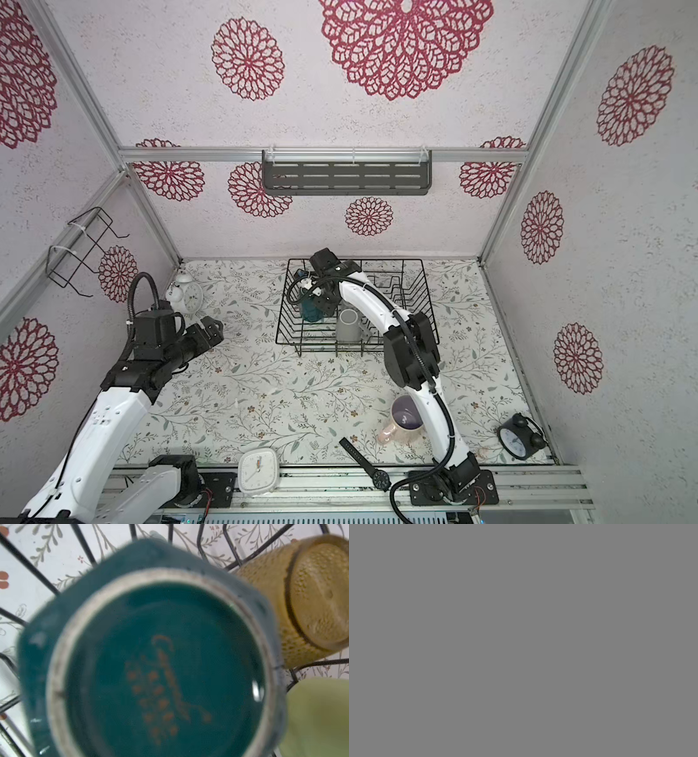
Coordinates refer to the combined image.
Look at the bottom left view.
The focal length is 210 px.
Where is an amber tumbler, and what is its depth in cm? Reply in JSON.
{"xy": [319, 598], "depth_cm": 9.6}
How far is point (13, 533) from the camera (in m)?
0.15
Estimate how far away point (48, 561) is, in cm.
15.9
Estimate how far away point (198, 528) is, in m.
0.19
